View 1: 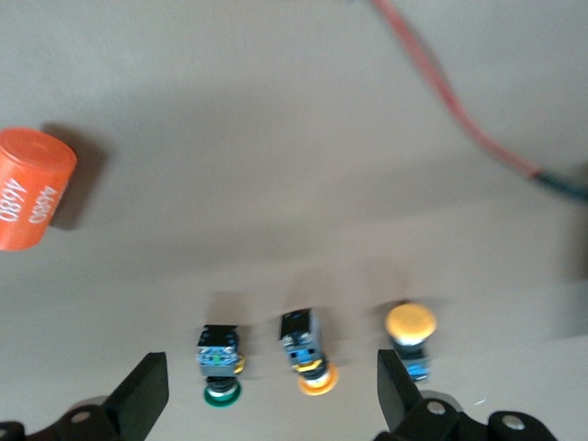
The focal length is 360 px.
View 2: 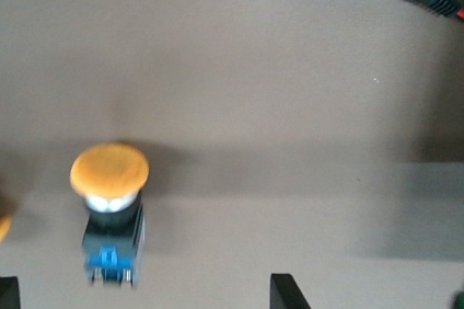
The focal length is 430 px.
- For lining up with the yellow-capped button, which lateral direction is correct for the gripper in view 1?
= right
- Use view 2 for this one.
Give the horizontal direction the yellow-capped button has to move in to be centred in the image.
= right
